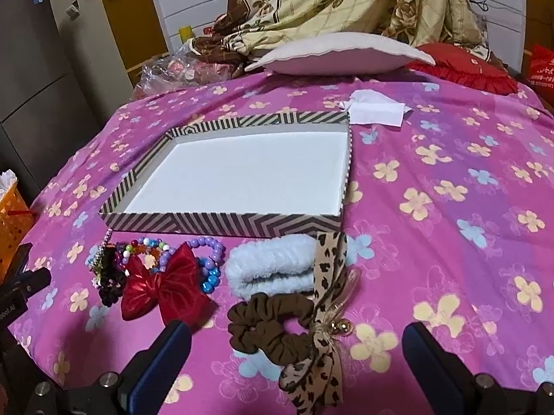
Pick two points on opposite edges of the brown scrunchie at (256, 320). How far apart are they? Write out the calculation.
Physical size: about 4.7 cm
Opposite edges: (268, 359), (270, 296)
Apparent size = sqrt((270 - 268)^2 + (359 - 296)^2) = 63 px
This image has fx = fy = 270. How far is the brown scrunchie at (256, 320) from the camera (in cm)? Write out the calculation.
Distance from the camera = focal length * physical size / apparent size = 270 * 4.7 / 63 = 20.1 cm
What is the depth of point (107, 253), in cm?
26.9
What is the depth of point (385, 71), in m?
0.537
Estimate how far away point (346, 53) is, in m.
0.467
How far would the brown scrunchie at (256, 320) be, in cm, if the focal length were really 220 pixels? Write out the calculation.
Distance from the camera = focal length * physical size / apparent size = 220 * 4.7 / 63 = 16.4 cm
